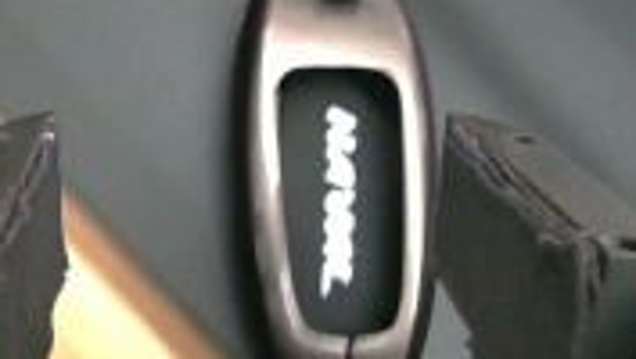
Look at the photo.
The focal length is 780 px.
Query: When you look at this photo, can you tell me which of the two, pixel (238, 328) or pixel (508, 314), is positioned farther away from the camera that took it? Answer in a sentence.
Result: In terms of distance to the camera, between pixel (238, 328) and pixel (508, 314) the larger belongs to pixel (238, 328).
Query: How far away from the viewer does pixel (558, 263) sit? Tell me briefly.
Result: Pixel (558, 263) sits 7.7 cm from the camera.
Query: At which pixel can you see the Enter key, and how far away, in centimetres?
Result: The camera can't see the Enter key from here.
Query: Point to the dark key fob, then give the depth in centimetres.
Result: (335, 192), 15.8 cm
